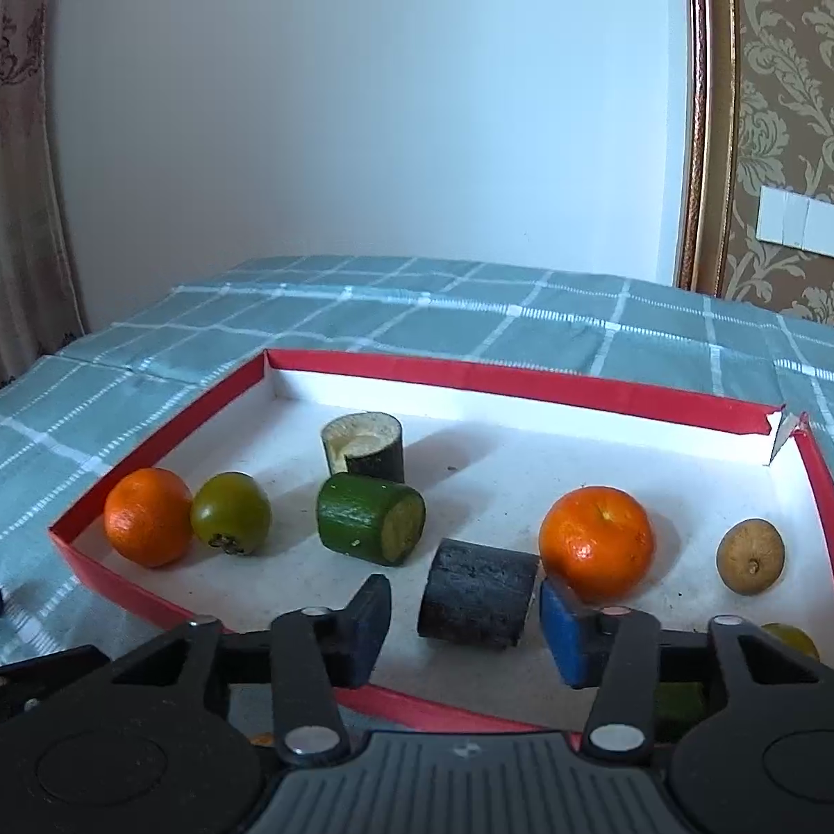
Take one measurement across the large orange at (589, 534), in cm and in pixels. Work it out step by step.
Actual size ≈ 4.3 cm
Opposite edges: (553, 505), (642, 577)
Apparent size = √((642 - 553)² + (577 - 505)²) = 114 px
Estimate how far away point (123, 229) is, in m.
0.82
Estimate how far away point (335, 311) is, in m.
0.47
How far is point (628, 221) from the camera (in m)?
0.76
